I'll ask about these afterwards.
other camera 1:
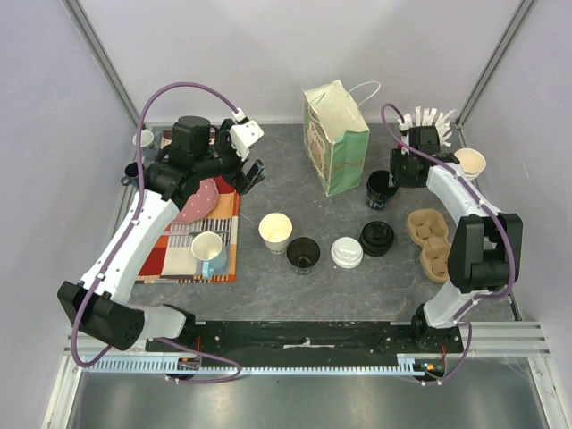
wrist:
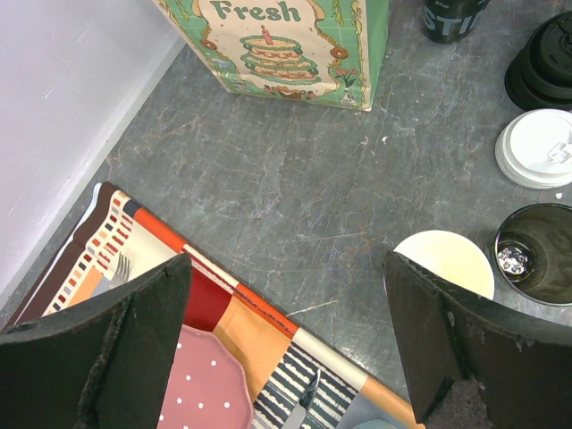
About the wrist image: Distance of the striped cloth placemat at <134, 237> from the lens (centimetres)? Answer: 49.6
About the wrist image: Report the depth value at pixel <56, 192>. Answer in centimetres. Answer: 54.0
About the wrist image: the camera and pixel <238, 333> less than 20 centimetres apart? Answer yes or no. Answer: No
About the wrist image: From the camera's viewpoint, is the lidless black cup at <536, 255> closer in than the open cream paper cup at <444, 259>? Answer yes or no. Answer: No
